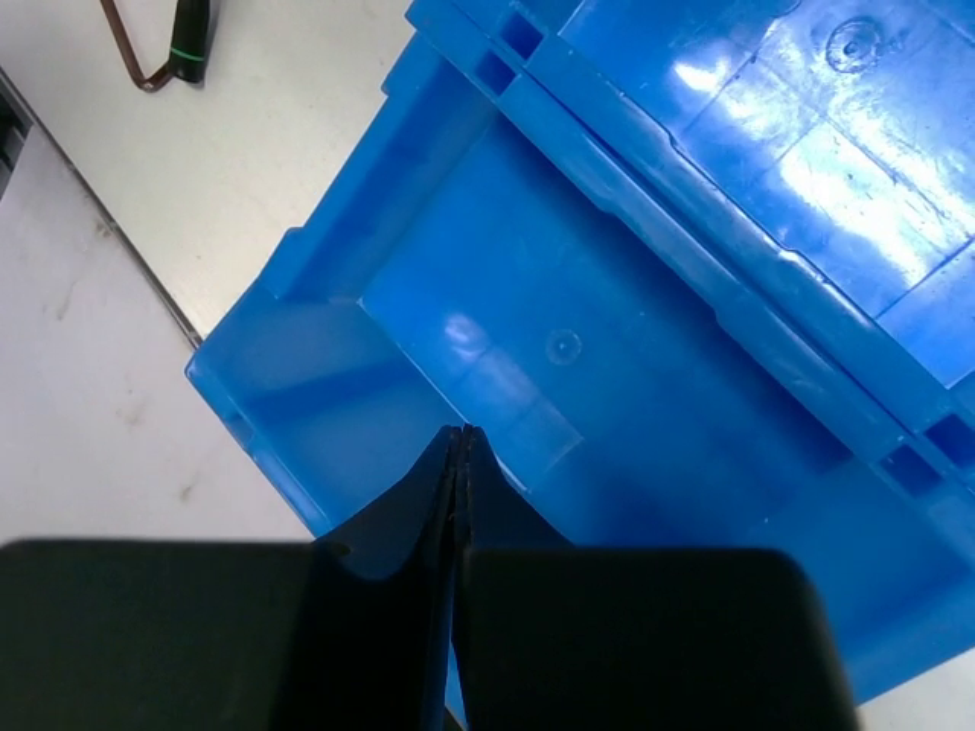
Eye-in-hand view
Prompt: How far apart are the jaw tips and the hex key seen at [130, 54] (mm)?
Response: 357 millimeters

